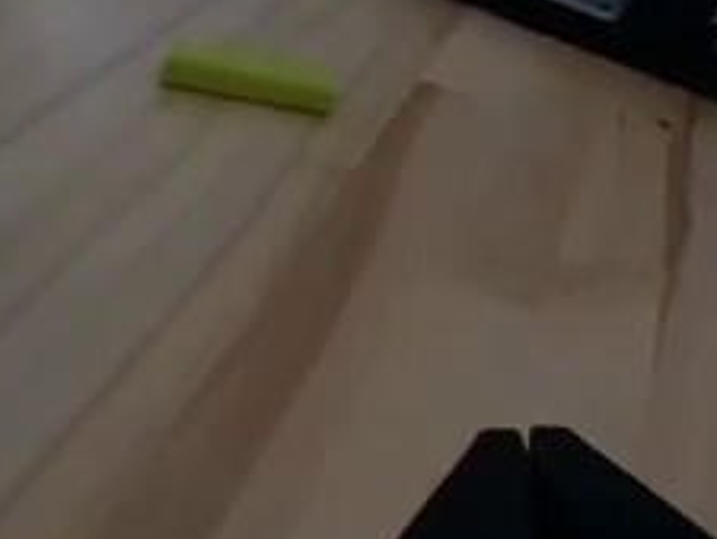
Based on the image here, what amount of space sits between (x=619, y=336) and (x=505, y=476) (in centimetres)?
31.6

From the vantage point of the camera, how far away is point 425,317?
14.66 inches

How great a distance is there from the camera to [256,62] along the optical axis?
465mm

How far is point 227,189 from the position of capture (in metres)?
0.41

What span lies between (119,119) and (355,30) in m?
0.17

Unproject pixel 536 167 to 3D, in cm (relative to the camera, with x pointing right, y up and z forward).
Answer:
(8.4, 4.7, 47.8)

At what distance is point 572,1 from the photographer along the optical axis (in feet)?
1.98

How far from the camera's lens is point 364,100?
0.49m

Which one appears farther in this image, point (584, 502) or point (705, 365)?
point (705, 365)

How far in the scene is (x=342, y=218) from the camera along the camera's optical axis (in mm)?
410

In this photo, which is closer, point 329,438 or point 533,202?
point 329,438

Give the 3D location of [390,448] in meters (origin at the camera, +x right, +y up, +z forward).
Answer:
(0.010, -0.055, 0.319)

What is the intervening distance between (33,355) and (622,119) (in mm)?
345

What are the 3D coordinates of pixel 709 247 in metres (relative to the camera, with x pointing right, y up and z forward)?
(0.160, 0.010, 0.460)

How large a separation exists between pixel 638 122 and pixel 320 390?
0.965 ft

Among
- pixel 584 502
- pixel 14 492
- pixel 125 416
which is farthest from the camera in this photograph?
pixel 125 416

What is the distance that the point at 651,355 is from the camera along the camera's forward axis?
387 mm

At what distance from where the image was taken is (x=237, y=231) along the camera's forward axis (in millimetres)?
387

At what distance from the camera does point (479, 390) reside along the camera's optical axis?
348 mm

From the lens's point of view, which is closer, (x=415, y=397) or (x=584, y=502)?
(x=584, y=502)

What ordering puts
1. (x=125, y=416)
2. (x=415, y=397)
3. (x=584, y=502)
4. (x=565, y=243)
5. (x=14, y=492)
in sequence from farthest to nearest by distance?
(x=565, y=243), (x=415, y=397), (x=125, y=416), (x=14, y=492), (x=584, y=502)

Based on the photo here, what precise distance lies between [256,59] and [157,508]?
245mm

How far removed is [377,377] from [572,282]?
0.11 m
